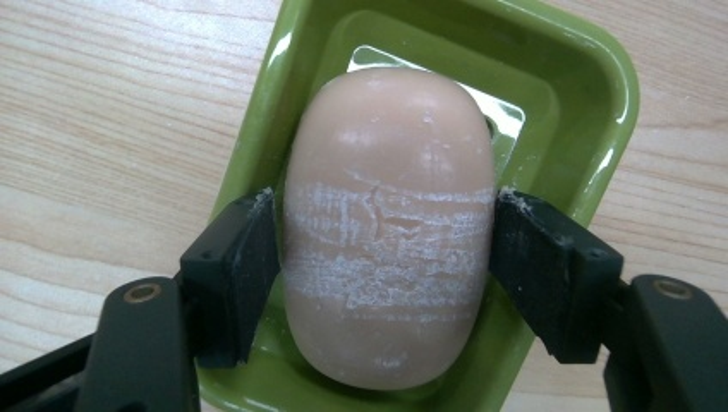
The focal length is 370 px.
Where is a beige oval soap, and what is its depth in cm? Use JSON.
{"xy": [387, 201], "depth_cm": 8.0}
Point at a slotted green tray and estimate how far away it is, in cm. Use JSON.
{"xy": [545, 71], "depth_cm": 10.7}
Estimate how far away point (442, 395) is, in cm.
12.1
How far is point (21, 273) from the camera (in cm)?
13.2
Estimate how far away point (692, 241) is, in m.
0.13
